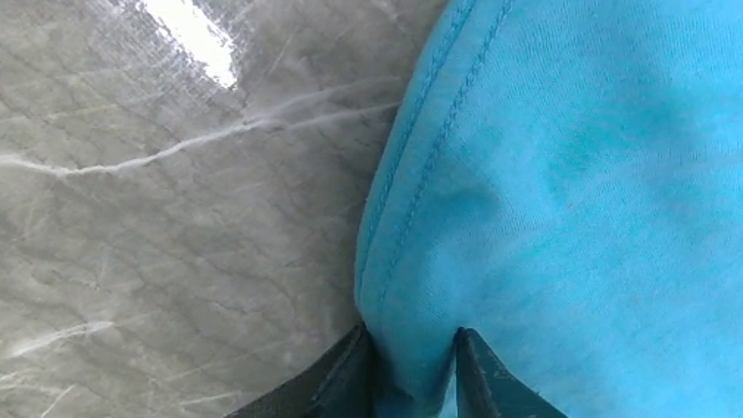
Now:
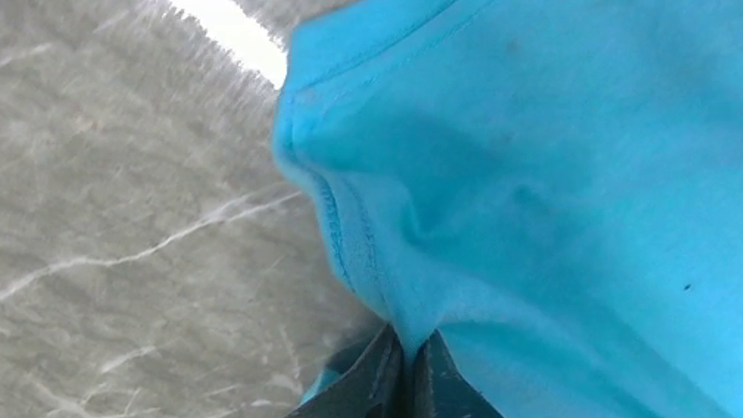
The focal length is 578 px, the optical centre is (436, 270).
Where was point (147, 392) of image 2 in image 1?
[84, 393]
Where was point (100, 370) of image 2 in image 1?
[8, 352]
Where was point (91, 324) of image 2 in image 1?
[7, 274]
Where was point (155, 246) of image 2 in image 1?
[152, 153]
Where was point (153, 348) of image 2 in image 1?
[110, 324]
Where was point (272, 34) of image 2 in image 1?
out of view
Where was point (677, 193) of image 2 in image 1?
out of view
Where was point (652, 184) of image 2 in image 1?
out of view
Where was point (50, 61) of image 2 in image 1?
out of view
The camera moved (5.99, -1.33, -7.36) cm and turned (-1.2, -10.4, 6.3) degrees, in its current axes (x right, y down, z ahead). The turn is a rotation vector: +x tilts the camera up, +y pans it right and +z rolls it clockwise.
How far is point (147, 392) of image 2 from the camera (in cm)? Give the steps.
Match in image 1: (84, 393)
Lens distortion: small
With the camera's turn undone = (84, 393) rotated by (1.2, 10.4, -6.3) degrees = (229, 400)
Parallax in x = 229 - 147 = 82 px
Pixels from centre = 229 - 436 = -207 px
Depth = (focal length * move right - pixels from centre * move ahead) / parallax = (578 * 5.99 - (-207) * (-7.36)) / 82 = (3462.22 - 1523.52) / 82 = 1938.7 / 82 = 23.6 cm
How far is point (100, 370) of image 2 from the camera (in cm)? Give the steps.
Match in image 1: (8, 352)
Lens distortion: small
With the camera's turn undone = (8, 352) rotated by (1.2, 10.4, -6.3) degrees = (163, 368)
Parallax in x = 163 - 100 = 63 px
Pixels from centre = 163 - 436 = -273 px
Depth = (focal length * move right - pixels from centre * move ahead) / parallax = (578 * 5.99 - (-273) * (-7.36)) / 63 = (3462.22 - 2009.28) / 63 = 1452.94 / 63 = 23.1 cm
